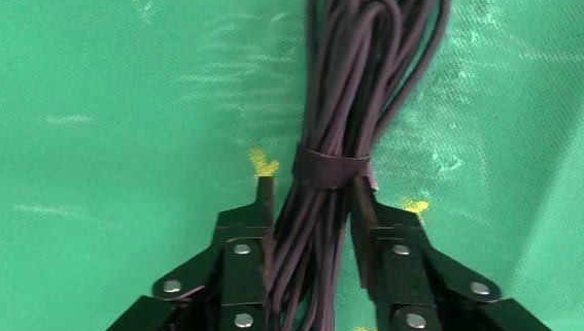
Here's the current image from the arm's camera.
From the camera's point of view, is the spot at pixel 419,39 more than 6.6 cm away?
yep
From the camera's point of view, is the spot at pixel 539,217 more than 10 cm away?
yep
From the camera's point of view, is the spot at pixel 29,267 more than 9 cm away?
yep
From the camera's point of view, is the spot at pixel 417,79 more than 7 cm away?
yep
From the camera's point of view, is the spot at pixel 201,70 more than 30 cm away?
nope
